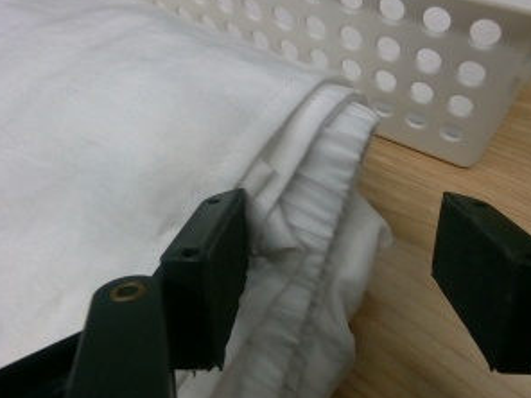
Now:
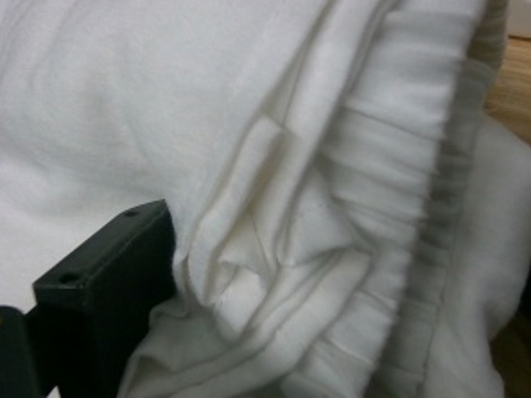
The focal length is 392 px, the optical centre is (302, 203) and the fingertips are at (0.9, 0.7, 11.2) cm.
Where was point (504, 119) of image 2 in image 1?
[362, 188]
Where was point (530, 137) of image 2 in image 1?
[377, 203]
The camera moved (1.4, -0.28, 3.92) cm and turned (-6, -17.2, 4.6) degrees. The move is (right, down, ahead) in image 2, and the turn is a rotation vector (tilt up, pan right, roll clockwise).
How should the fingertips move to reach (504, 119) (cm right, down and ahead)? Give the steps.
In image 1: (362, 188)
Lens distortion: small, but the point shifts too little to triangulate reliably
Estimated depth ~ 11.7 cm
Right of the camera = (x - centre x) * depth / focal length = (504 - 302) * 11.7 / 392 = 6.0 cm
Down from the camera = (y - centre y) * depth / focal length = (119 - 203) * 11.7 / 392 = -2.5 cm
From the fingertips = (right, down, depth) - fingertips = (6.0, -2.5, 11.7) - (0.9, 0.7, 11.2) = (5.1, -3.2, 0.5) cm
Would closing now pinch that exact spot? no
